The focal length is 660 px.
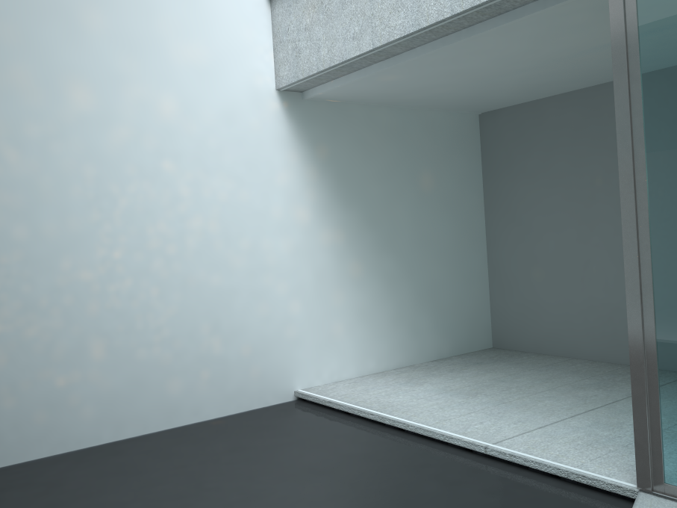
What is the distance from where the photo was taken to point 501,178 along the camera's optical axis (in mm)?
5490

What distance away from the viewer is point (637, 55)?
2.44 meters

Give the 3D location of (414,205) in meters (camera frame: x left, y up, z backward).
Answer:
(-0.60, 0.38, -5.19)

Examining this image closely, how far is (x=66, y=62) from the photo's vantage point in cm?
366

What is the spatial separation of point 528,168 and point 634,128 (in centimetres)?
283

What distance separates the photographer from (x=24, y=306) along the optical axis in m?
3.53

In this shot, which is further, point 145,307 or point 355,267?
point 355,267

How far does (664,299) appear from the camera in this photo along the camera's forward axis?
2.43 m

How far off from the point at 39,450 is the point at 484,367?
302 cm

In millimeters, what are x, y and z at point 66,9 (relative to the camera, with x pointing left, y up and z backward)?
(1524, 1367, -3661)

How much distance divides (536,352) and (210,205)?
9.46 feet

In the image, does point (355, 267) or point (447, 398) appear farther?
point (355, 267)

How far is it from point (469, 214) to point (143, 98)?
9.34 ft

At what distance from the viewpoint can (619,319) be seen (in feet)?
15.5

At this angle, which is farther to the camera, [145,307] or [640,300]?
[145,307]

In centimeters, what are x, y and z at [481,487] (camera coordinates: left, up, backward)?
(-60, -98, -281)

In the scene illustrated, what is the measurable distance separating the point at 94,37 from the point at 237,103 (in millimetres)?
948

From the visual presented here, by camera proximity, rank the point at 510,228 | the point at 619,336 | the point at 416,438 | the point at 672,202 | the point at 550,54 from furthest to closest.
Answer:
the point at 510,228
the point at 619,336
the point at 550,54
the point at 416,438
the point at 672,202

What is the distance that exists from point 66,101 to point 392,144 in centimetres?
239

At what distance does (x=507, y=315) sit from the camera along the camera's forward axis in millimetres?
5539

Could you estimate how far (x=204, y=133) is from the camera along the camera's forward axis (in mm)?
4148

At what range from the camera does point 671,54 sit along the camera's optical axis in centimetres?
234

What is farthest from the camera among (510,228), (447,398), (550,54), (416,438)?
(510,228)
